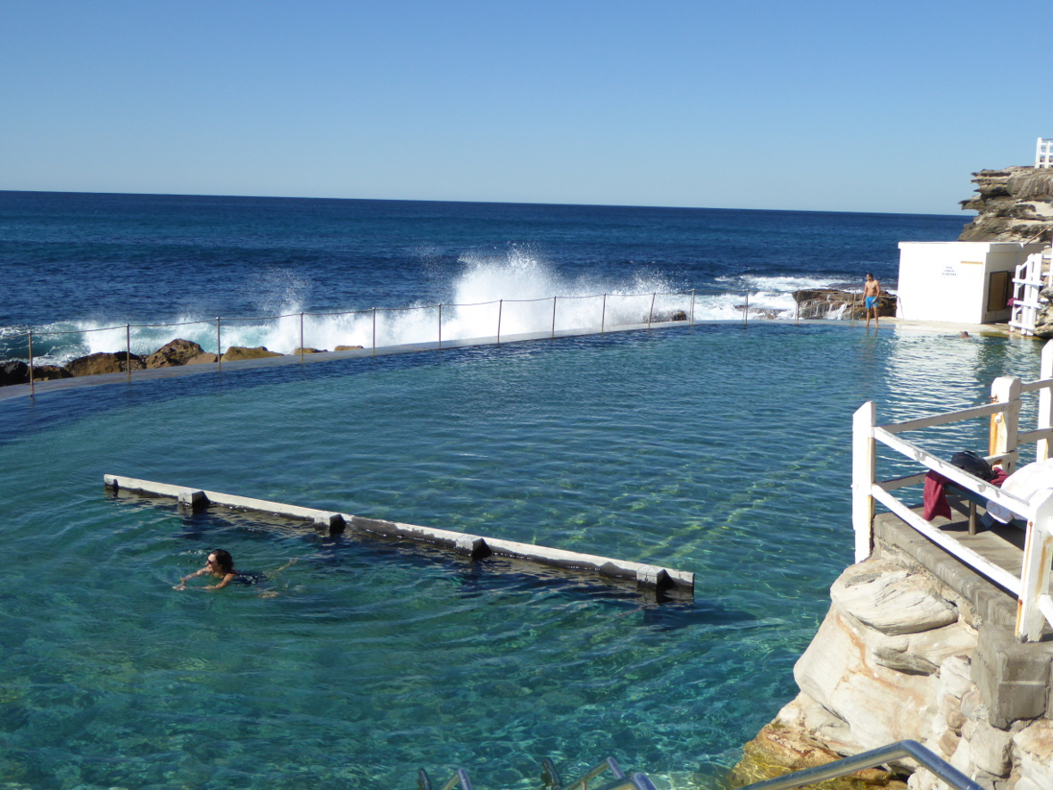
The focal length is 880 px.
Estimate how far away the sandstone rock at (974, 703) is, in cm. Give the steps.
Opposite edges: (972, 684), (987, 720)
Actual span ≈ 20.9 cm
Span in pixels = √((987 − 972)² + (720 − 684)²) = 39 px
Depth = focal length × actual span ÷ span in pixels = 880 × 20.9 ÷ 39 = 471.6 cm
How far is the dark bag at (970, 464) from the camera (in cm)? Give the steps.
Opposite edges: (952, 454), (995, 476)
Actual span ≈ 34.1 cm
Span in pixels = √((995 − 952)² + (476 − 454)²) = 48 px
Depth = focal length × actual span ÷ span in pixels = 880 × 34.1 ÷ 48 = 625.2 cm
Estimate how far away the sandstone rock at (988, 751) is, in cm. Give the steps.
Opposite edges: (987, 721), (987, 772)
Actual span ≈ 26.4 cm
Span in pixels = 772 − 721 = 51 px
Depth = focal length × actual span ÷ span in pixels = 880 × 26.4 ÷ 51 = 455.5 cm
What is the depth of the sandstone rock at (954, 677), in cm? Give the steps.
Opposite edges: (956, 655), (956, 698)
Actual span ≈ 24.3 cm
Span in pixels = 698 − 655 = 43 px
Depth = focal length × actual span ÷ span in pixels = 880 × 24.3 ÷ 43 = 497.3 cm
